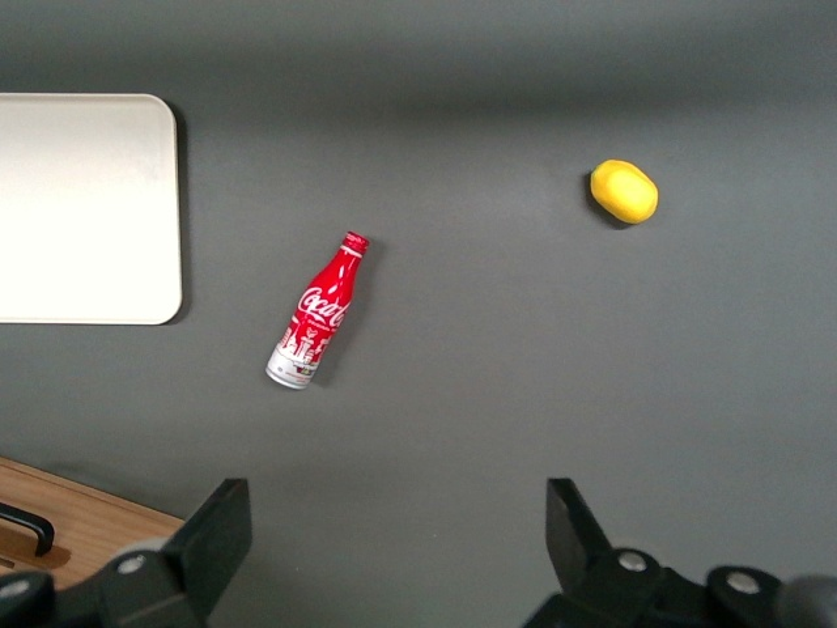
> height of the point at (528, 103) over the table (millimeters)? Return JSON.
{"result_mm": 0}
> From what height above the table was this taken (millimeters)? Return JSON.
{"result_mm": 600}
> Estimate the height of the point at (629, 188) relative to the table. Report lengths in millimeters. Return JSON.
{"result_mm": 39}
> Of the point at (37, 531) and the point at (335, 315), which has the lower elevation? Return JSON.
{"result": "point at (335, 315)"}
